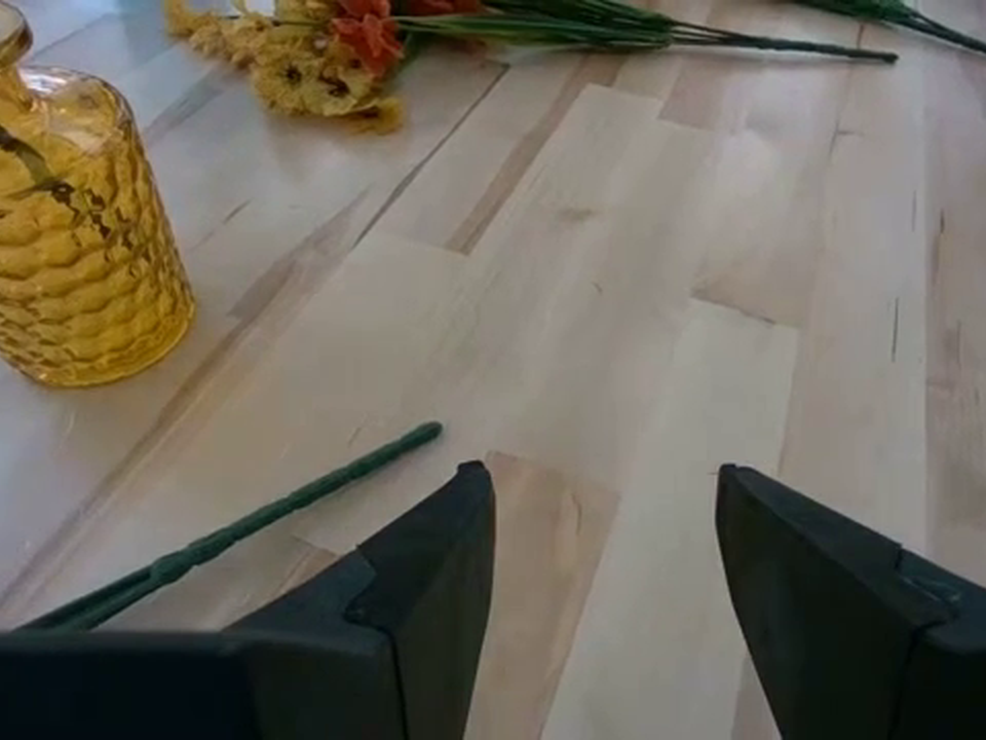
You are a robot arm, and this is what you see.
Operator: how far is the yellow vase seen at (29, 235) away from the gripper tips
Robot: 7 in.
Operator: Is the separation between the red-orange flower seen at (366, 33) and the tool tip below 20 in? Write 1 for yes and 0 for no.
Robot: 1
